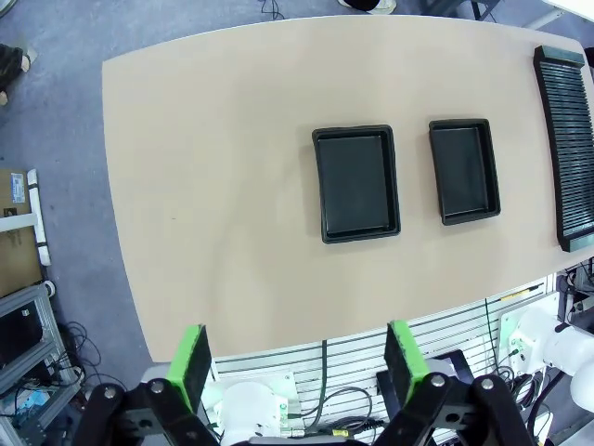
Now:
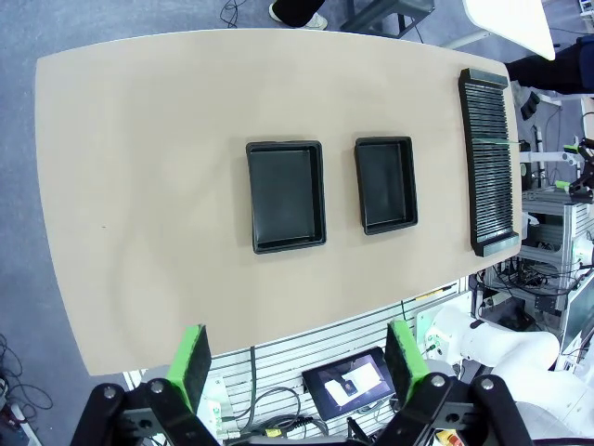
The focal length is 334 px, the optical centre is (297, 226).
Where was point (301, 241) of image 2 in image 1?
[374, 231]
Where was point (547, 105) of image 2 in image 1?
out of view
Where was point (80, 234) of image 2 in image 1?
[148, 224]
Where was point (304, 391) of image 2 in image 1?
[377, 393]
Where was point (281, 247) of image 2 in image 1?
[352, 237]
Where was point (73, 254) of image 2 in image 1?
[142, 242]
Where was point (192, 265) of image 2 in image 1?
[260, 255]
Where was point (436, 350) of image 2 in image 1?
[519, 355]
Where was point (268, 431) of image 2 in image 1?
[335, 432]
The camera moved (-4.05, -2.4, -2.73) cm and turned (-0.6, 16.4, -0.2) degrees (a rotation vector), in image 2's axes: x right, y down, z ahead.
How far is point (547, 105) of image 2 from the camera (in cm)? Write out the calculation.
Same point in image 1: out of view, so can't triangulate
Estimated depth ≈ 230.7 cm
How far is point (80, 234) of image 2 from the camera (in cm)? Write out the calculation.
Same point in image 1: (148, 224)
Lens distortion: too large to triangulate
Estimated depth ≈ 48.6 cm
